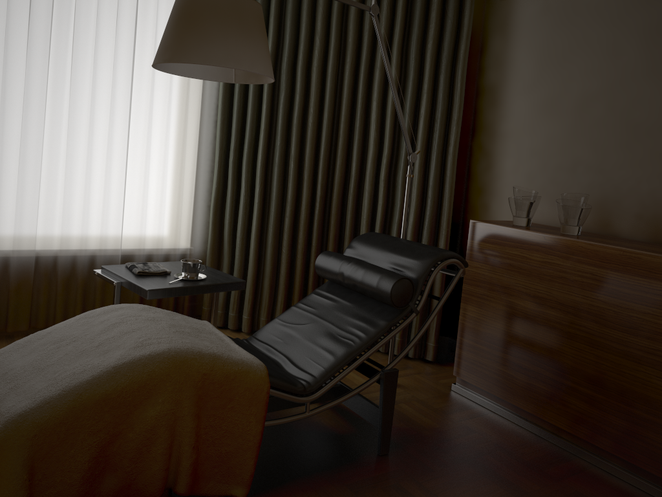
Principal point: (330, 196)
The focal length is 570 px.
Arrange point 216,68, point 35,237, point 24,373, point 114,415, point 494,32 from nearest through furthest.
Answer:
point 114,415 → point 24,373 → point 216,68 → point 35,237 → point 494,32

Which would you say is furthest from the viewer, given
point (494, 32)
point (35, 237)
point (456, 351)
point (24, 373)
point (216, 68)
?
point (494, 32)

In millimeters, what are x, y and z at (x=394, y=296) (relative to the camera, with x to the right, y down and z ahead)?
(247, 390, 2238)

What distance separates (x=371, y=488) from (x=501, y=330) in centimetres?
105

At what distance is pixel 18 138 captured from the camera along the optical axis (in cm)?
307

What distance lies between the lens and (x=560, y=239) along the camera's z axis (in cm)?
248

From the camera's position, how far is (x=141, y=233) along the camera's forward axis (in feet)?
11.3

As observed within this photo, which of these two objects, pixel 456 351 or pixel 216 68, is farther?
pixel 456 351

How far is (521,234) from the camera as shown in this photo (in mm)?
2646

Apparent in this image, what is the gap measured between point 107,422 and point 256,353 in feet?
2.46

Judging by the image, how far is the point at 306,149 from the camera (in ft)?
11.5

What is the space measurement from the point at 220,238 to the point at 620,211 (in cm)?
230

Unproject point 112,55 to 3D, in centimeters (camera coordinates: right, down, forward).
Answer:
(-126, -81, 328)

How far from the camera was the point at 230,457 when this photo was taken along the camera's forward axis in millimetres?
1843

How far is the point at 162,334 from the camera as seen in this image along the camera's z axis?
74.1 inches

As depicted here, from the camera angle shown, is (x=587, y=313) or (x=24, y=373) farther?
(x=587, y=313)

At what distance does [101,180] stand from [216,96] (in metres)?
0.88

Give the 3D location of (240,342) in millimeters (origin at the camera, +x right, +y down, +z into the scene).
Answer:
(-381, 612, 2415)

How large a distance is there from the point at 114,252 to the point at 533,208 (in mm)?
2361

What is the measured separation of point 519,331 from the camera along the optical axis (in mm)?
2634

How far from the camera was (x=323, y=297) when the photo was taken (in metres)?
2.59

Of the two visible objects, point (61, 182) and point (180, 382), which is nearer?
point (180, 382)

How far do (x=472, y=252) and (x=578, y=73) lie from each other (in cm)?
106
